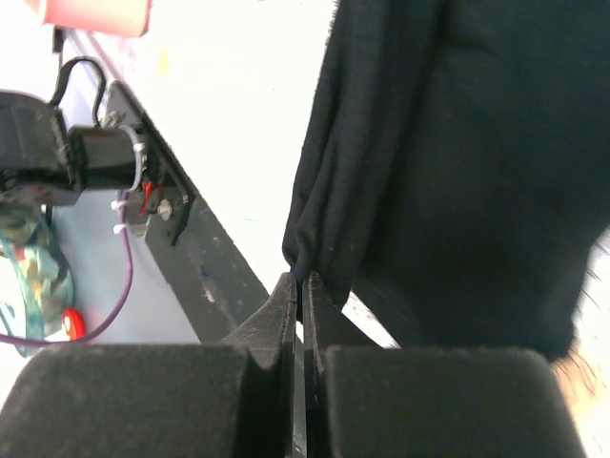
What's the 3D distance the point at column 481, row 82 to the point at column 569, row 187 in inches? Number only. 2.1
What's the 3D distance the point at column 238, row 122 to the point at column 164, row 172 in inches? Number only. 4.7
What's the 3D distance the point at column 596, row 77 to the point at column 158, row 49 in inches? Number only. 13.2
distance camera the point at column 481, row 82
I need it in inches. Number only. 5.9
